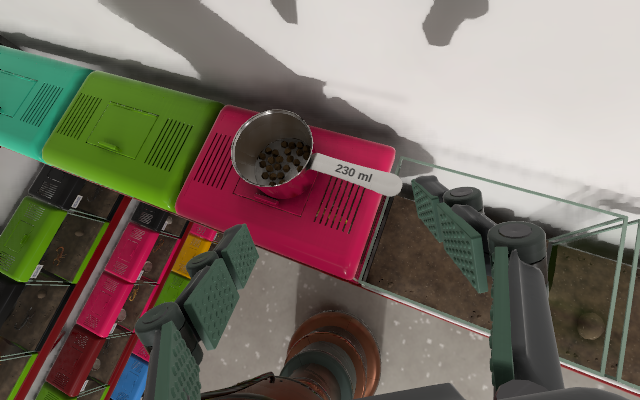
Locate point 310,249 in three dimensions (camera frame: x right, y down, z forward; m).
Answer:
(-0.010, 0.050, 0.305)

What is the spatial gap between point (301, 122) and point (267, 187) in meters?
0.071

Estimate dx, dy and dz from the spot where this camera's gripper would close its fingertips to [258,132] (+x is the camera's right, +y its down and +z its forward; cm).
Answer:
(-7.0, -8.7, 14.8)

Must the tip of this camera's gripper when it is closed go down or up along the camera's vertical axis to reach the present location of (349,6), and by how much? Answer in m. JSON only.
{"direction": "up", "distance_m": 0.148}

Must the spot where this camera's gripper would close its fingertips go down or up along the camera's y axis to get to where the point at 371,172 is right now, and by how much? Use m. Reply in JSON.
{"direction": "up", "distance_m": 0.041}

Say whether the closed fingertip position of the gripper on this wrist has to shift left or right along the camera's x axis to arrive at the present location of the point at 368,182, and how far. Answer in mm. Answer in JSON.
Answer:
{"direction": "right", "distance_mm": 35}

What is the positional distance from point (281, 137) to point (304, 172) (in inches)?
3.02

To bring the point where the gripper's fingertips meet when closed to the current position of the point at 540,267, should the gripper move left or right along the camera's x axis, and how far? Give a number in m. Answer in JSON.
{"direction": "right", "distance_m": 0.062}

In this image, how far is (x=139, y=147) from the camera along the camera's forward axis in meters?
0.376

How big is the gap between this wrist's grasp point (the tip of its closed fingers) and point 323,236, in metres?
0.138

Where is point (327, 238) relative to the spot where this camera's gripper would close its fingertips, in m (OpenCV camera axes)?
(0.001, 0.022, 0.135)

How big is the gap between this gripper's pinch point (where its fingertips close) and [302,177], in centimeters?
12.7

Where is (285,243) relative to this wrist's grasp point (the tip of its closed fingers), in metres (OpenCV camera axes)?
(-0.042, 0.028, 0.143)

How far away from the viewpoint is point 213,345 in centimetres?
12.3

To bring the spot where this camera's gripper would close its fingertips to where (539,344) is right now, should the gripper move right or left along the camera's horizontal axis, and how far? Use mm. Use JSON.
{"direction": "right", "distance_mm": 43}

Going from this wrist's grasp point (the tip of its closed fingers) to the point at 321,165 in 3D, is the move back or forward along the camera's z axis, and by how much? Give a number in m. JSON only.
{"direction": "forward", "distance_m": 0.102}

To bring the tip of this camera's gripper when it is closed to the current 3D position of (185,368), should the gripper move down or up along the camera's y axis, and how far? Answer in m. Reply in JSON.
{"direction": "down", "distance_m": 0.038}

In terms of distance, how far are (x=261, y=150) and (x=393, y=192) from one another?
161 millimetres

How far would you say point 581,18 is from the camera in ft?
0.525

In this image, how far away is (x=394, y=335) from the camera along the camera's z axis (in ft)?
5.831
